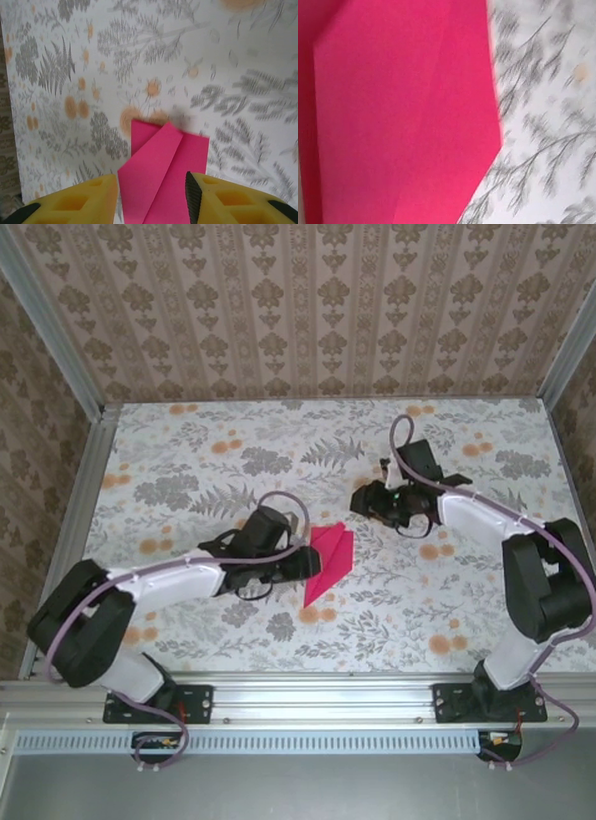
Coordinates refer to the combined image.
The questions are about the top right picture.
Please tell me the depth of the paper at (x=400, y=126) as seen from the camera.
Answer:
About 0.144 m
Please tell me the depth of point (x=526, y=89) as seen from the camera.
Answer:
About 0.202 m
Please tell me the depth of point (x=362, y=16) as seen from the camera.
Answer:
About 0.131 m
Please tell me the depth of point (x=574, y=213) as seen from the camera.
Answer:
About 0.225 m
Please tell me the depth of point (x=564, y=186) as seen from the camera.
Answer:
About 0.220 m
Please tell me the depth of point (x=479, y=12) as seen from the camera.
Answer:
About 0.182 m
